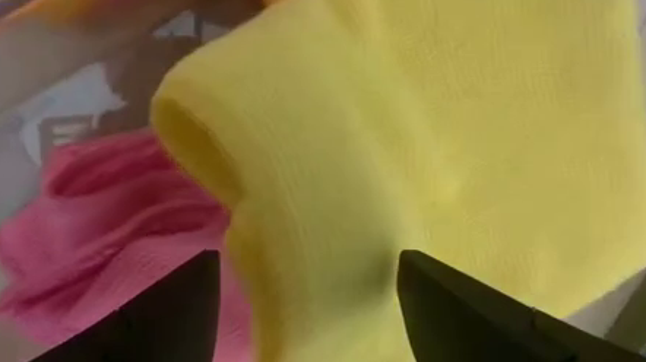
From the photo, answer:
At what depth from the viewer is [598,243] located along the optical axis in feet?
0.53

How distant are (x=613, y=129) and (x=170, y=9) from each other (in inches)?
6.00

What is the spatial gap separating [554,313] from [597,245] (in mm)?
26

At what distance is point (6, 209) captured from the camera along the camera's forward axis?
0.16 m

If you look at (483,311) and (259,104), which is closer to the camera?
(483,311)

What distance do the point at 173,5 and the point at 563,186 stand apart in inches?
5.67

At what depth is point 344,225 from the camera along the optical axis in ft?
0.38

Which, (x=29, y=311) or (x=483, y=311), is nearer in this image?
(x=483, y=311)

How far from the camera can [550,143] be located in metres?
0.15

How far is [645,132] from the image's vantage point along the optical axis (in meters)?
0.16

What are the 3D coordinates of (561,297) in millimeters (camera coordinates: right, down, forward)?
(77, 38, 161)

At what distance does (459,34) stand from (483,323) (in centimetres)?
9.0

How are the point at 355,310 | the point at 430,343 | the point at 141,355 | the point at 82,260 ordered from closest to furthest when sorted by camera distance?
1. the point at 141,355
2. the point at 430,343
3. the point at 355,310
4. the point at 82,260

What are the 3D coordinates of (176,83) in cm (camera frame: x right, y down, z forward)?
(-3.4, -2.2, 10.7)

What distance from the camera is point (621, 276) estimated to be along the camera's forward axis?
168 millimetres

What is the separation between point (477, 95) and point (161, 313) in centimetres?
11.1

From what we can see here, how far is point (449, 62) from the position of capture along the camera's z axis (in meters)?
0.14

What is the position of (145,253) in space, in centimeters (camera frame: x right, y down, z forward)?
(-5.3, 2.2, 13.7)

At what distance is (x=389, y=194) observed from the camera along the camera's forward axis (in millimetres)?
124

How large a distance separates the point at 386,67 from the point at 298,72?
0.095 feet

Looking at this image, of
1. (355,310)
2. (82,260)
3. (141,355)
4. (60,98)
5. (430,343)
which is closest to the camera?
(141,355)

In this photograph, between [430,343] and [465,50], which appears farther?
[465,50]

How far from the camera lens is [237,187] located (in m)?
0.11
